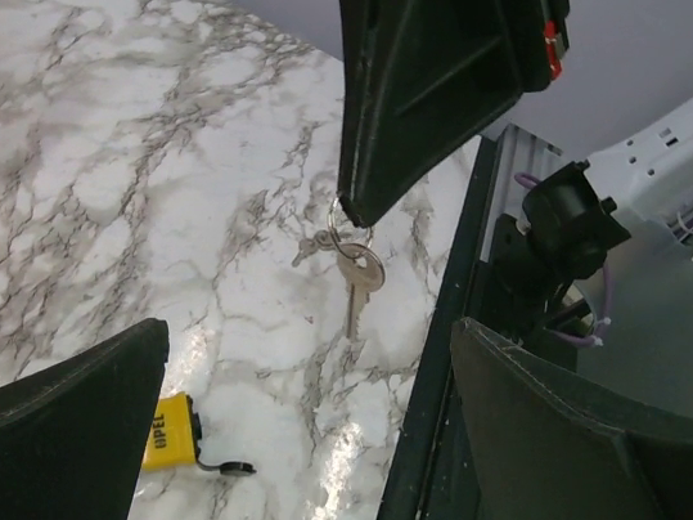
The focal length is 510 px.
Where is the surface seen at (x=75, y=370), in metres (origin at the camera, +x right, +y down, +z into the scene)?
(-0.056, 0.023, 0.101)

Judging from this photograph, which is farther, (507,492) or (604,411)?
(507,492)

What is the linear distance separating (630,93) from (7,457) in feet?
2.581

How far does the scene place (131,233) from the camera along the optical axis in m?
0.435

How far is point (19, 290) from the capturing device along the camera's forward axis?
1.219ft

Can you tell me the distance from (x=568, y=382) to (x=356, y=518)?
0.316 meters

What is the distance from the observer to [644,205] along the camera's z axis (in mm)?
426

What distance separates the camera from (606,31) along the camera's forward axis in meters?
0.641

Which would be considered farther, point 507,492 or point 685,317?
point 685,317

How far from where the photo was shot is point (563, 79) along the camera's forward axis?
69.6cm

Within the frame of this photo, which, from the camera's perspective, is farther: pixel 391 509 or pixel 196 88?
pixel 196 88

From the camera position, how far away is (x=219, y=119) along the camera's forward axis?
56.1cm

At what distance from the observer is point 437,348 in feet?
1.583

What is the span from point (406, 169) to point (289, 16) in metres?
0.652

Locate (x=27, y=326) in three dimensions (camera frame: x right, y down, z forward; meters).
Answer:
(-0.235, 0.049, 0.359)

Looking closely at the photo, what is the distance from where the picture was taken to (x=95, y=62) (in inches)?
21.40

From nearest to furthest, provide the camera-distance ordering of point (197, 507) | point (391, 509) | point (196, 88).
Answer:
point (197, 507) → point (391, 509) → point (196, 88)

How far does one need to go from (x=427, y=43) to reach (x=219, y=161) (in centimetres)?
38.8

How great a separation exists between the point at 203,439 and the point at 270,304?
0.130 metres

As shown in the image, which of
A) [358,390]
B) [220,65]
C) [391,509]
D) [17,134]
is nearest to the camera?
[391,509]

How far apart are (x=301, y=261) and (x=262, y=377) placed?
126mm

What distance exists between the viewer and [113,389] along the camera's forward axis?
0.111m

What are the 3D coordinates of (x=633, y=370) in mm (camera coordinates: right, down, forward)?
(313, 120, 554)
